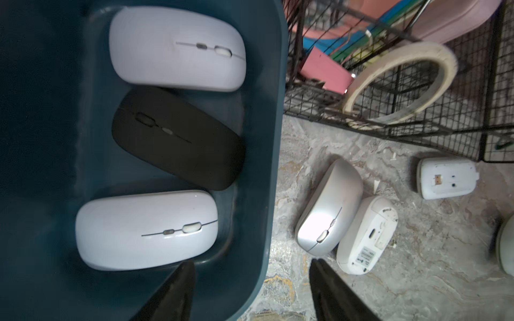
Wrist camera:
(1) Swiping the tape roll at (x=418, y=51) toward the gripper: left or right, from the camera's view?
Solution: left
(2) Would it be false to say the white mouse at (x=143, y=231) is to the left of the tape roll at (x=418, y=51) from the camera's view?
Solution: no
